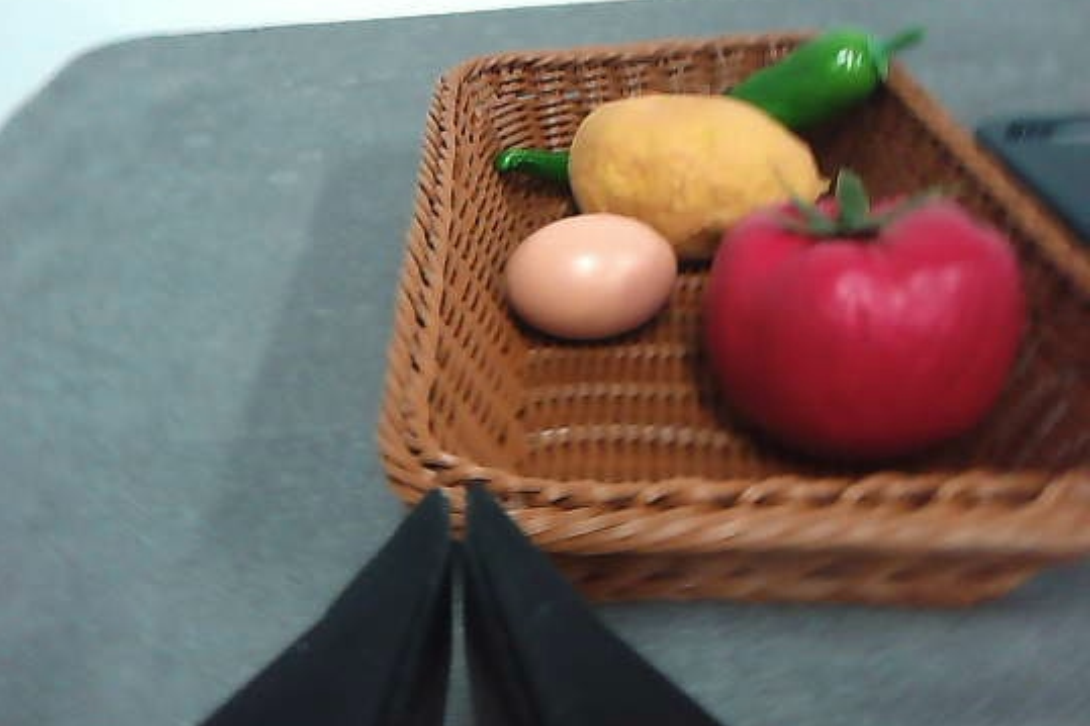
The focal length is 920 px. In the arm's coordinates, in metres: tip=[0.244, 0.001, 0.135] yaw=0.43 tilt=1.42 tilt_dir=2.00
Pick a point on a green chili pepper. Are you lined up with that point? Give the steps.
Green chili pepper: pixel (828, 71)
Spot straight below the gripper: below the picture
Error right in the picture ≈ 0.146 m
Error up in the picture ≈ 0.270 m
Picture right, in the arm's axes = (cos(yaw), sin(yaw)) = (cos(0.43), sin(0.43)) = (0.909, 0.417)
Picture up, in the arm's axes = (-sin(yaw), cos(yaw)) = (-0.417, 0.909)
Move = error right × picture right + error up × picture up = 0.146 × (0.909, 0.417) + 0.270 × (-0.417, 0.909) = (0.020, 0.306) m
Target = tip + move = (0.244, 0.001) + (0.020, 0.306) = (0.264, 0.307) m
Distance to move = √(0.020² + 0.306²) = 0.307 m
Lined up (within 0.02 m)? 0.307 ≥ 0.02, so no
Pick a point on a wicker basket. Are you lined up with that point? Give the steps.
Wicker basket: pixel (464, 393)
Spot straight below the gripper: below the picture
Error right in the picture ≈ -0.002 m
Error up in the picture ≈ 0.121 m
Picture right, in the arm's axes = (cos(yaw), sin(yaw)) = (cos(0.43), sin(0.43)) = (0.909, 0.417)
Picture up, in the arm's axes = (-sin(yaw), cos(yaw)) = (-0.417, 0.909)
Move = error right × picture right + error up × picture up = -0.002 × (0.909, 0.417) + 0.121 × (-0.417, 0.909) = (-0.052, 0.109) m
Target = tip + move = (0.244, 0.001) + (-0.052, 0.109) = (0.192, 0.110) m
Distance to move = √((-0.052)² + 0.109²) = 0.121 m
Lined up (within 0.02 m)? 0.121 ≥ 0.02, so no
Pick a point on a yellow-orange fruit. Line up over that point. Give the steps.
Yellow-orange fruit: pixel (694, 168)
Spot straight below the gripper: below the picture
Error right in the picture ≈ 0.081 m
Error up in the picture ≈ 0.213 m
Picture right, in the arm's axes = (cos(yaw), sin(yaw)) = (cos(0.43), sin(0.43)) = (0.909, 0.417)
Picture up, in the arm's axes = (-sin(yaw), cos(yaw)) = (-0.417, 0.909)
Move = error right × picture right + error up × picture up = 0.081 × (0.909, 0.417) + 0.213 × (-0.417, 0.909) = (-0.015, 0.227) m
Target = tip + move = (0.244, 0.001) + (-0.015, 0.227) = (0.229, 0.228) m
Distance to move = √((-0.015)² + 0.227²) = 0.227 m
Lined up already (within 0.02 m)? 0.227 ≥ 0.02, so no
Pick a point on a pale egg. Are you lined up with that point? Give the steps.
Pale egg: pixel (589, 276)
Spot straight below the gripper: below the picture
Error right in the picture ≈ 0.040 m
Error up in the picture ≈ 0.172 m
Picture right, in the arm's axes = (cos(yaw), sin(yaw)) = (cos(0.43), sin(0.43)) = (0.909, 0.417)
Picture up, in the arm's axes = (-sin(yaw), cos(yaw)) = (-0.417, 0.909)
Move = error right × picture right + error up × picture up = 0.040 × (0.909, 0.417) + 0.172 × (-0.417, 0.909) = (-0.035, 0.173) m
Target = tip + move = (0.244, 0.001) + (-0.035, 0.173) = (0.209, 0.174) m
Distance to move = √((-0.035)² + 0.173²) = 0.177 m
Lined up (within 0.02 m)? 0.177 ≥ 0.02, so no
